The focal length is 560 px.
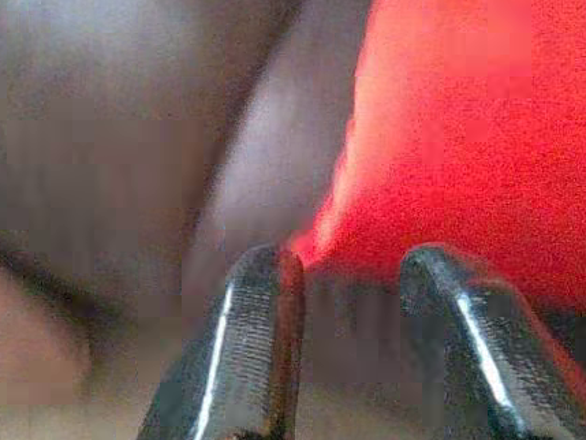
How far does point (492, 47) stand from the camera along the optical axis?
250 millimetres

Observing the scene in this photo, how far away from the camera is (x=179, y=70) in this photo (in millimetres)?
413

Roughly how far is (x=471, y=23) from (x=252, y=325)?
24.1 centimetres

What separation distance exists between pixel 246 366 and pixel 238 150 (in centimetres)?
32.6

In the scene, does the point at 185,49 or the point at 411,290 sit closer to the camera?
the point at 411,290

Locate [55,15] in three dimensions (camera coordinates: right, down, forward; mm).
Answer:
(-194, -167, 460)

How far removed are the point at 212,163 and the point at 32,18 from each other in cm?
21.7

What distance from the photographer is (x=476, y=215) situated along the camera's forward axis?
0.776ft

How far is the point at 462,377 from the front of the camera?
66 millimetres

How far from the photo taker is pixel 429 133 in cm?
24.7

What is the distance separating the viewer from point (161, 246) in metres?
0.43

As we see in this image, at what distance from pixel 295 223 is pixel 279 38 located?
14.6 centimetres

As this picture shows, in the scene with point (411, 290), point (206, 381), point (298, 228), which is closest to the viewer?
point (206, 381)

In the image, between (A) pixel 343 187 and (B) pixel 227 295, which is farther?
(A) pixel 343 187

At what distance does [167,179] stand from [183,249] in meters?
0.05

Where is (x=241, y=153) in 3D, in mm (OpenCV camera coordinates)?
(-35, -45, 379)

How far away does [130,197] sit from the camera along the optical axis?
0.43m

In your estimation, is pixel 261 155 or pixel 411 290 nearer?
pixel 411 290

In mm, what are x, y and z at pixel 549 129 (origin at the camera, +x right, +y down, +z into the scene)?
(107, -38, 225)

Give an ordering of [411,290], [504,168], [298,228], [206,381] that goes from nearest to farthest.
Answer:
[206,381] → [411,290] → [504,168] → [298,228]

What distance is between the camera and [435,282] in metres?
0.08

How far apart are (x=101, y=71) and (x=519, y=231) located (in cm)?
33.6

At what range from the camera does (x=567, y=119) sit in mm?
223
